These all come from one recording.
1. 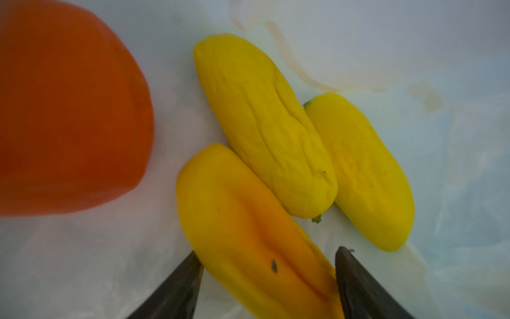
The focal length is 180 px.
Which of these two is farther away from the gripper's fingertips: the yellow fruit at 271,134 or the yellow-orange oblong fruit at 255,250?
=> The yellow fruit
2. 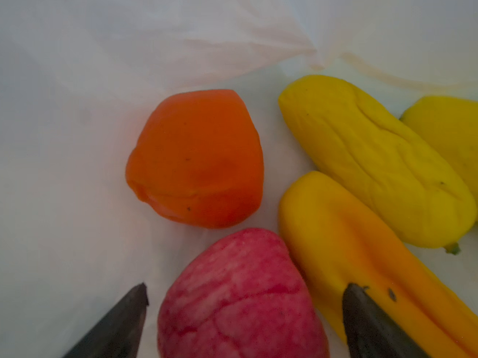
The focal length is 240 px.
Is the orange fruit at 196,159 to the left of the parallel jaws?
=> Yes
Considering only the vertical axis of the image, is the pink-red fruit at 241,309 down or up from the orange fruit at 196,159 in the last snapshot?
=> Down
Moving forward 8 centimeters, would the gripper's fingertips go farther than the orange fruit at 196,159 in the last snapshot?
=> Yes
